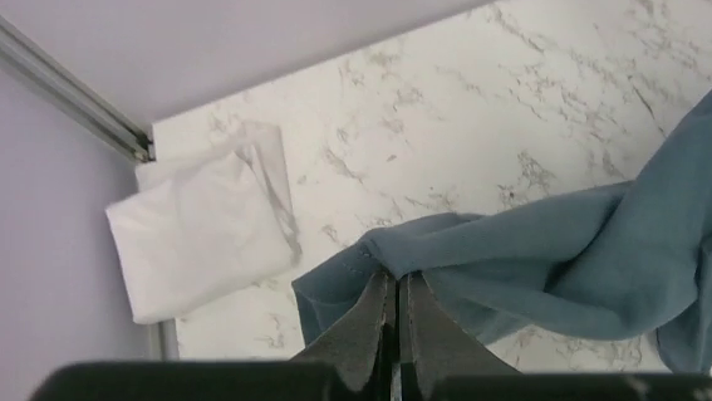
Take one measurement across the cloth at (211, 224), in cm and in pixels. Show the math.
Actual span ≈ 20.0 cm
Edge pixels: (119, 253), (289, 200)
Span in pixels = √((289 − 119)² + (253 − 200)²) = 178 px
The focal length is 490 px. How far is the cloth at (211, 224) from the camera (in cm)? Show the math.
Depth = focal length × actual span / span in pixels = 490 × 20.0 / 178 = 55.1 cm
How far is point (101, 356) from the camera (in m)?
0.501
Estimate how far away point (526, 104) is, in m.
0.583
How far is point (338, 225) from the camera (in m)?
0.562
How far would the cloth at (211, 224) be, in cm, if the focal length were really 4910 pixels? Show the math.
Depth = focal length × actual span / span in pixels = 4910 × 20.0 / 178 = 551.7 cm
